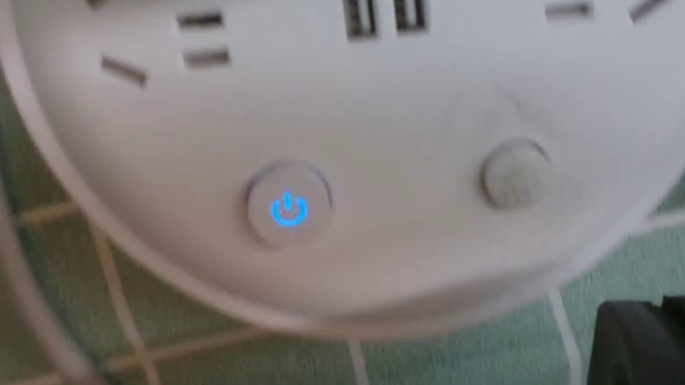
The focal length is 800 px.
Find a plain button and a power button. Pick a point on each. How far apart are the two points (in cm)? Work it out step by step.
Plain button: at (515, 173), depth ≈ 14.6 cm
Power button: at (288, 210), depth ≈ 14.3 cm
Gap in the image plane ≈ 4.2 cm
Depth gap = 14.6 − 14.3 = 0.3 cm
Distance = √(gap in the image plane² + depth gap²) = √(4.2² + 0.3²) = 4.2 cm
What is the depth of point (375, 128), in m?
0.142
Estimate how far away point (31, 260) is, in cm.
17.7
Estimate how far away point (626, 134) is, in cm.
14.7
